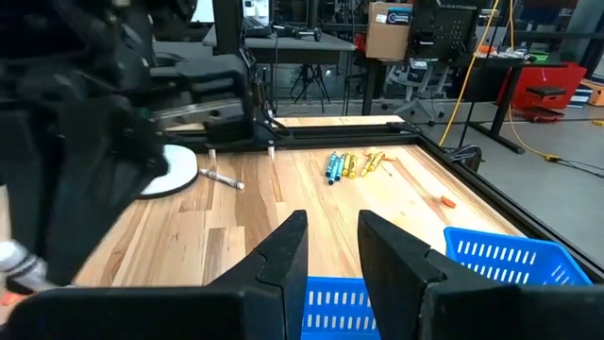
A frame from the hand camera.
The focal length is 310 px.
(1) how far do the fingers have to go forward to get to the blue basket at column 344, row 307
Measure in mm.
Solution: 105 mm
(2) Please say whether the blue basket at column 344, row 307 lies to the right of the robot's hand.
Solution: yep
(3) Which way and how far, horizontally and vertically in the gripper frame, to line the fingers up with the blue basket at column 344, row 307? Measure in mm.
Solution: right by 20 mm, down by 145 mm
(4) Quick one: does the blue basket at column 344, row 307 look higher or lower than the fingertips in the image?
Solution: lower
